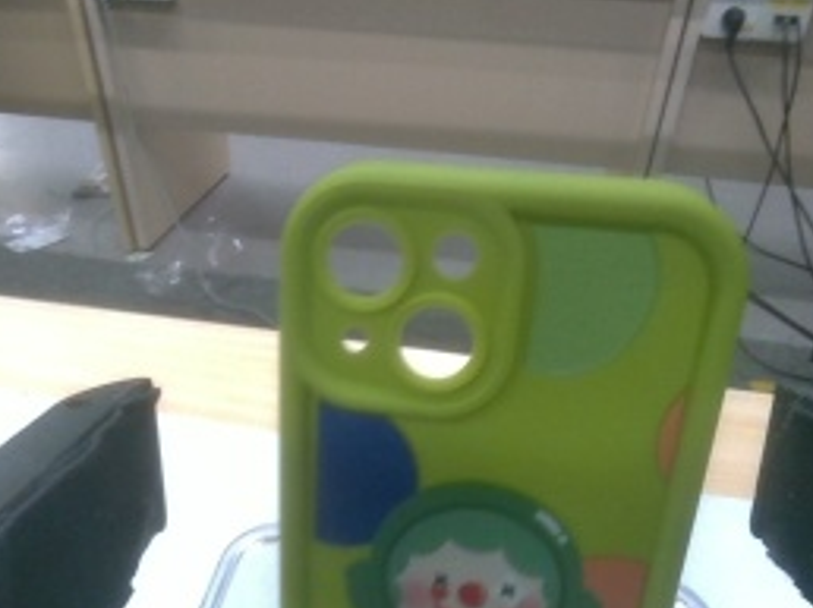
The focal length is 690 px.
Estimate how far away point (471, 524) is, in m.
0.128
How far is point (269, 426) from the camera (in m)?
0.306
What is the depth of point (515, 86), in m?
1.360
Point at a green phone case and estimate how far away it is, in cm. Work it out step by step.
Position in the image: (505, 458)
Opposite edges: (281, 450), (706, 459)
Apparent size = √((706 - 281)² + (459 - 450)²) = 425 px
Actual size ≈ 7.5 cm
Distance = focal length × actual size / apparent size = 690 × 7.5 / 425 = 12.2 cm
